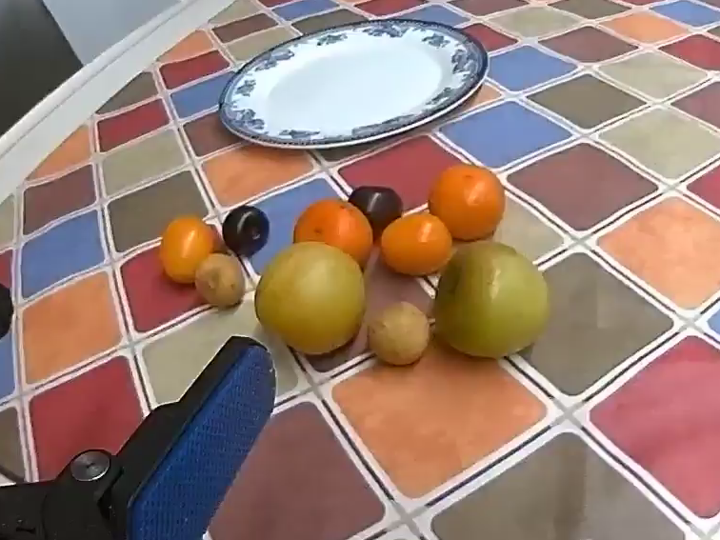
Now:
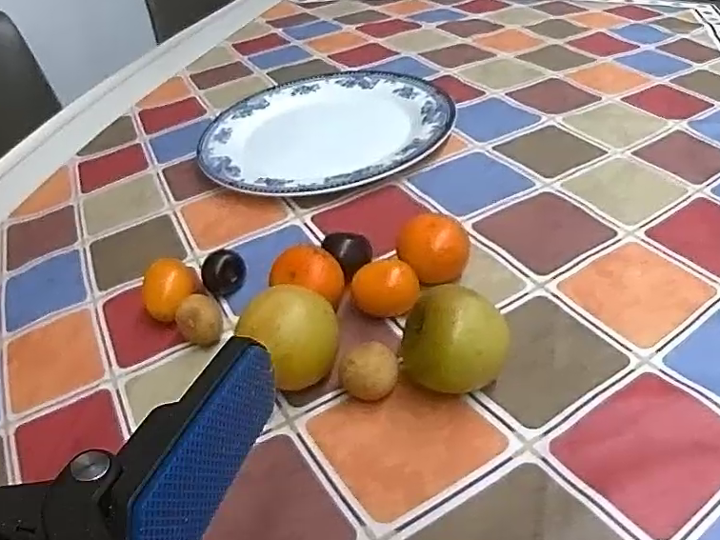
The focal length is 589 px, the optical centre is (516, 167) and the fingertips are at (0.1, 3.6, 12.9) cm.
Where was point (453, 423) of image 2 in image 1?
[489, 389]
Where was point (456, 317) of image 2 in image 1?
[492, 277]
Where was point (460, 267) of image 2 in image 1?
[495, 221]
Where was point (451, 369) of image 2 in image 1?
[487, 331]
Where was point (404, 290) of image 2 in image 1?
[436, 246]
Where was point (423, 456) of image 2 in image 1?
[457, 424]
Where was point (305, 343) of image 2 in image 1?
[329, 305]
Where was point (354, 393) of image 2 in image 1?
[383, 357]
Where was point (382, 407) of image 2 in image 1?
[413, 371]
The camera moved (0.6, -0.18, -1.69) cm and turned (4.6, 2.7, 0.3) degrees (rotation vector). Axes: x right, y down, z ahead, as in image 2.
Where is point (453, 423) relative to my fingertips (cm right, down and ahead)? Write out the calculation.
In image 1: (489, 389)
Lens distortion: too large to triangulate
Depth by eye ≈ 24.4 cm
Right of the camera ≈ -2.8 cm
Down from the camera ≈ 11.4 cm
From the fingertips = (right, down, depth) - fingertips = (-2.8, 11.4, 24.4) - (0.1, 3.6, 12.9) = (-2.9, 7.8, 11.5) cm
Would the fingertips close on that exact spot? no
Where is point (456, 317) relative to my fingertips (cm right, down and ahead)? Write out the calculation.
In image 1: (492, 277)
Lens distortion: too large to triangulate
Depth by eye ≈ 24.4 cm
Right of the camera ≈ -2.5 cm
Down from the camera ≈ 6.4 cm
From the fingertips = (right, down, depth) - fingertips = (-2.5, 6.4, 24.4) - (0.1, 3.6, 12.9) = (-2.6, 2.8, 11.5) cm
Would the fingertips close on that exact spot? no
